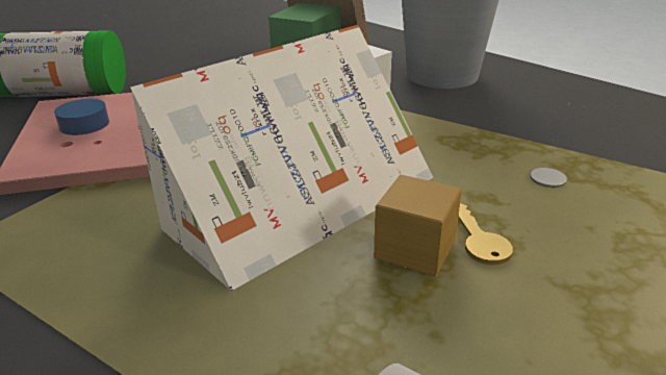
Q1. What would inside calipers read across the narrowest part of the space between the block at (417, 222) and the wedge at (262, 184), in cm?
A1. Roughly 1.7 cm

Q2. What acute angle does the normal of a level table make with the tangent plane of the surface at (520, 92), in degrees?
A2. Roughly 90 degrees

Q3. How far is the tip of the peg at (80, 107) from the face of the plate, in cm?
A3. Roughly 1.3 cm

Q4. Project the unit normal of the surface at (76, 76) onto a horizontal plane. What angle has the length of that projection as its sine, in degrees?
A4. Roughly 85 degrees

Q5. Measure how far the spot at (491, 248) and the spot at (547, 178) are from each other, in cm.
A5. Roughly 8.2 cm

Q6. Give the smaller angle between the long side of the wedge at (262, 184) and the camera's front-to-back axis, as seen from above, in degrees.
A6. Roughly 48 degrees

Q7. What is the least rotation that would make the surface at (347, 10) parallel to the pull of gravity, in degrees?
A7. Roughly 22 degrees

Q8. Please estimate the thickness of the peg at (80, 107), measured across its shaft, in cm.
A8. Roughly 3.3 cm

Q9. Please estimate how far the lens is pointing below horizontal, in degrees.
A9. Roughly 32 degrees

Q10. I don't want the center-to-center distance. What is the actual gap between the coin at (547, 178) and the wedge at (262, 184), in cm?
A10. Roughly 5.7 cm

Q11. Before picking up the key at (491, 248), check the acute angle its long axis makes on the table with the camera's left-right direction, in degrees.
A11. Roughly 70 degrees

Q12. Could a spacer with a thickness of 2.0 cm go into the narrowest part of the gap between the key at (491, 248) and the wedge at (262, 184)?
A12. Yep

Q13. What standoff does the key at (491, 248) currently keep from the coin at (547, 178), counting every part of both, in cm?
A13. Roughly 5.2 cm

